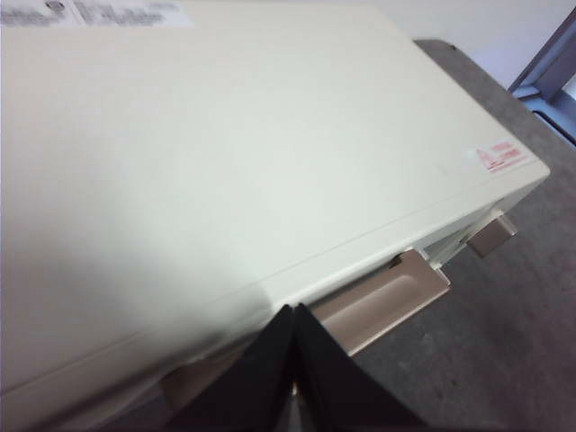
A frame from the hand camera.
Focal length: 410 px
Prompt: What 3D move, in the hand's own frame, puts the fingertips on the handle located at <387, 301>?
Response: right: 1.6 inches; down: 1.2 inches; forward: 2.2 inches

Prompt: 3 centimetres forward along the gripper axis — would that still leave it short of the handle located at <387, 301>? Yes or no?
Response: yes

